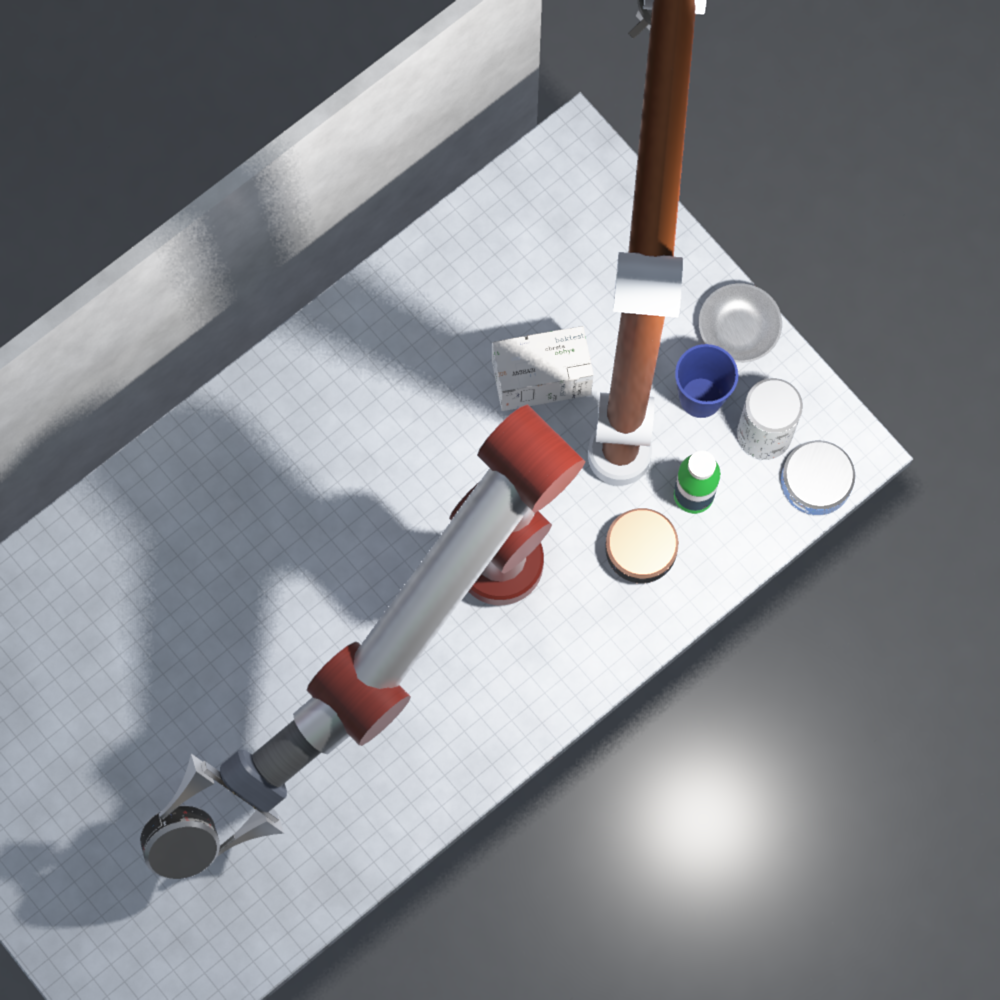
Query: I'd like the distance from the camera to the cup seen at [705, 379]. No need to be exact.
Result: roughly 3.3 meters
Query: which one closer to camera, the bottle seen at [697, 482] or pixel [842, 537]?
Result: the bottle seen at [697, 482]
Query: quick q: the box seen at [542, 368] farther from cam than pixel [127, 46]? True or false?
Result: false
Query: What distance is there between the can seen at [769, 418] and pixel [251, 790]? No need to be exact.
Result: roughly 0.7 meters
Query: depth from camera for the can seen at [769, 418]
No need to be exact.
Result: roughly 3.1 meters
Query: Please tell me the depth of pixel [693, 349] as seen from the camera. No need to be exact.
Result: roughly 3.2 meters
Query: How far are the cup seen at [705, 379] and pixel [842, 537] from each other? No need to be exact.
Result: roughly 0.7 meters
